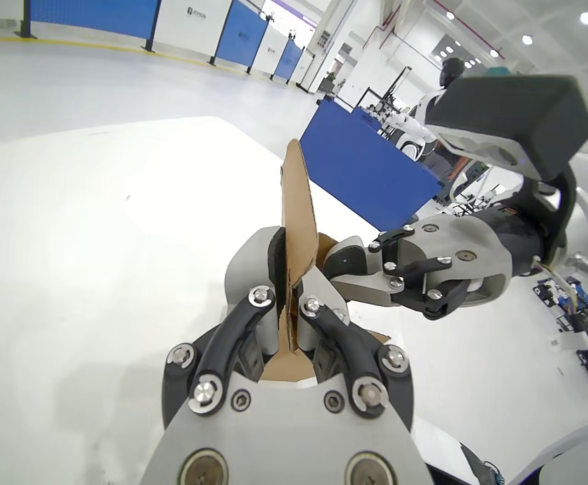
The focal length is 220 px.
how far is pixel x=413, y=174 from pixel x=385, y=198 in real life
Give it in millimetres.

145 millimetres

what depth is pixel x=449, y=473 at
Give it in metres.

0.534 metres

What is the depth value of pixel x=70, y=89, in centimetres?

135.2 centimetres

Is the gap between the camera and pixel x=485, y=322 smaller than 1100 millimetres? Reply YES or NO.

NO

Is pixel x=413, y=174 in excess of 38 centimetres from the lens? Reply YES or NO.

YES

